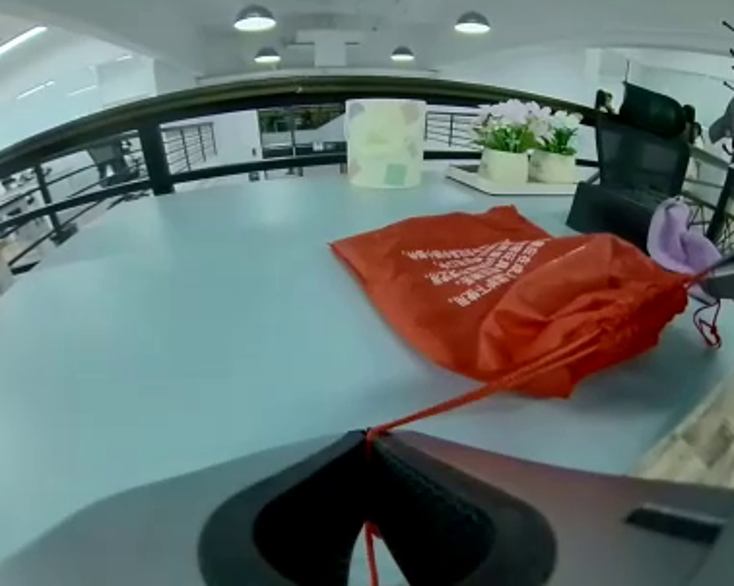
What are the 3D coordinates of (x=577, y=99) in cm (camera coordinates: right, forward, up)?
(308.6, 326.6, 278.7)

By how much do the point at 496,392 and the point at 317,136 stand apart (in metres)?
6.677

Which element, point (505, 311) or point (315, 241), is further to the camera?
point (315, 241)

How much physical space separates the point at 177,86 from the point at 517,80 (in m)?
5.753

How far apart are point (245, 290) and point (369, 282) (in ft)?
0.408

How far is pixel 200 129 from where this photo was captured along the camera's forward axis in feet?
14.943

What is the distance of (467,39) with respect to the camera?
411.7 cm

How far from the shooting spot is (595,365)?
6.14 inches

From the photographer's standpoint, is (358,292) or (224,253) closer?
(358,292)

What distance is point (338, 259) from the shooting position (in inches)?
13.00

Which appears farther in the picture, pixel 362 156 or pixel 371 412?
pixel 362 156

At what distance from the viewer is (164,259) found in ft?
1.111

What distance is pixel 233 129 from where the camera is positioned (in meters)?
5.137

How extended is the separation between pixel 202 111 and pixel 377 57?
616.1cm

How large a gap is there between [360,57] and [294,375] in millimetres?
6806

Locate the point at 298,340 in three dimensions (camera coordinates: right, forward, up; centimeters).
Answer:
(-5.3, 22.0, -3.7)

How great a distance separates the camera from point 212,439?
0.146 meters

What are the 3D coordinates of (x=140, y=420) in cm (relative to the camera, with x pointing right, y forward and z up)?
(-14.3, 15.0, -8.2)

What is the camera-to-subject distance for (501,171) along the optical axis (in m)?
0.603

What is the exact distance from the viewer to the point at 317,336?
223mm

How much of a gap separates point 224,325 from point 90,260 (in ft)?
1.070

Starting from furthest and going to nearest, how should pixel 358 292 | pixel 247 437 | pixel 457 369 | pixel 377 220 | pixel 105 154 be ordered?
pixel 105 154 → pixel 377 220 → pixel 358 292 → pixel 457 369 → pixel 247 437

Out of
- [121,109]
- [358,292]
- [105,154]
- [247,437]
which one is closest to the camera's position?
[247,437]
